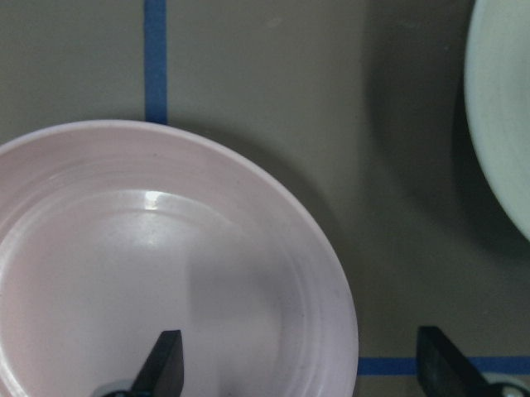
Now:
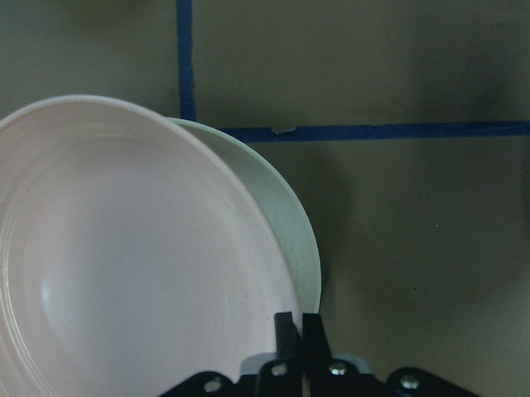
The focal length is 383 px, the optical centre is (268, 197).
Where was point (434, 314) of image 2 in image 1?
out of view
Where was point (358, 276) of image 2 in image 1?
out of view
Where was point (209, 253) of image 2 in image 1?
out of view
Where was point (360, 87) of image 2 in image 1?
out of view
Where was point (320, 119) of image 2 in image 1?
out of view
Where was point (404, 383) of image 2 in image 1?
on the gripper
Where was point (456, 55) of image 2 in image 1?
out of view
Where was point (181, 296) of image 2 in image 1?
out of view
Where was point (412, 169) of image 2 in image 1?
out of view
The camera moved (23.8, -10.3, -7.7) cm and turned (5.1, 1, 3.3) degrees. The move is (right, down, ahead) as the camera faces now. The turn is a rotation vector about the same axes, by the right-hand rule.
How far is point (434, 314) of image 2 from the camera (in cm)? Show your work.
In image 1: out of view, so can't triangulate
Depth by eye ≈ 27.1 cm
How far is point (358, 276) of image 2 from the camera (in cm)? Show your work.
In image 1: out of view, so can't triangulate
Depth by eye ≈ 26.6 cm
